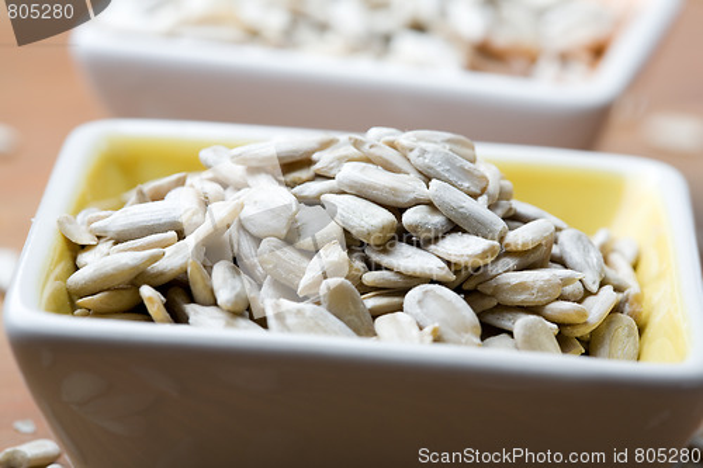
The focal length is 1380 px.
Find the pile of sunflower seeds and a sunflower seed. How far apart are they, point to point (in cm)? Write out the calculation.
Pile of sunflower seeds: pixel (357, 249), depth ~ 16.7 cm
Sunflower seed: pixel (111, 271), depth ~ 16.0 cm
Gap across the image ~ 2.9 cm
Depth gap = 16.7 - 16.0 = 0.7 cm
Distance = sqrt(gap across the image**2 + depth gap**2) = sqrt(2.9**2 + 0.7**2) = 3.0 cm
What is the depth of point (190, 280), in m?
0.16
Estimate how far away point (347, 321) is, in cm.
15.8
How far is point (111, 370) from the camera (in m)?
0.15
